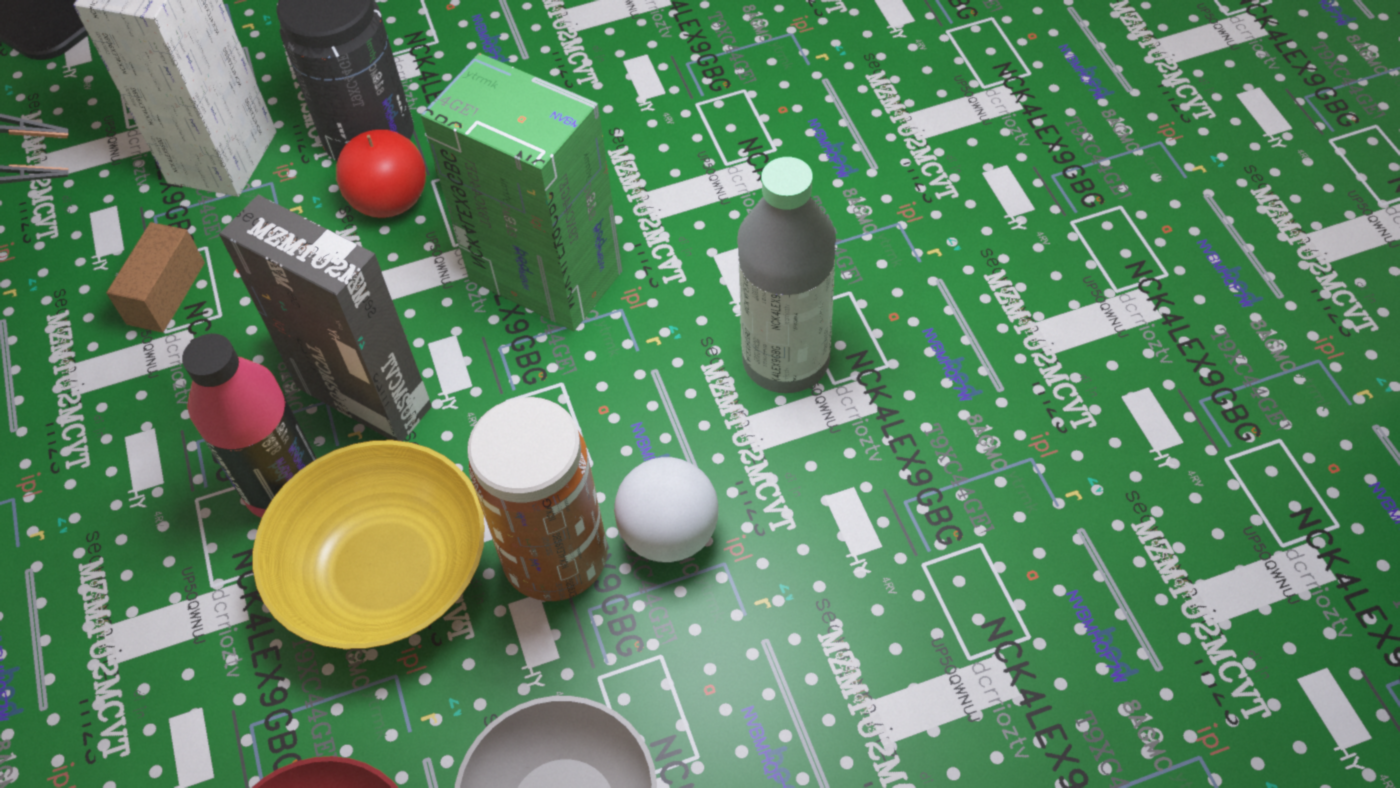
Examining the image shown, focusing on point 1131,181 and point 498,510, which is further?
point 1131,181

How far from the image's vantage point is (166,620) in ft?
3.083

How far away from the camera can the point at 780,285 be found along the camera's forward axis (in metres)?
0.910

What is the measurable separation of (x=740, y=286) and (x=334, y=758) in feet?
1.264

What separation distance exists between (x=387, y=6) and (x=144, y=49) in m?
0.279

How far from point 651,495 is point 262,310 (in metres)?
0.287

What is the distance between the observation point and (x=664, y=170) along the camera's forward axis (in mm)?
1131

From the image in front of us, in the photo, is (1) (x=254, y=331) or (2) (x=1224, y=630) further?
(1) (x=254, y=331)

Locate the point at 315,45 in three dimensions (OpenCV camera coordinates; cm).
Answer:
(-27.5, -24.9, 103.8)

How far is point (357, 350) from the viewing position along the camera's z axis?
0.910 m

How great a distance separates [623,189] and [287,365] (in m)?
0.289

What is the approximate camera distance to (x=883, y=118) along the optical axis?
1.150 m

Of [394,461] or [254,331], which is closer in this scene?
[394,461]

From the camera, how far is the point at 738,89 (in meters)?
1.175

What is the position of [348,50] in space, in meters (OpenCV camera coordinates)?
(-0.253, -0.247, 1.045)

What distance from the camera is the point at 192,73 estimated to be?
3.411 feet

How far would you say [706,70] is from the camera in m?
1.188

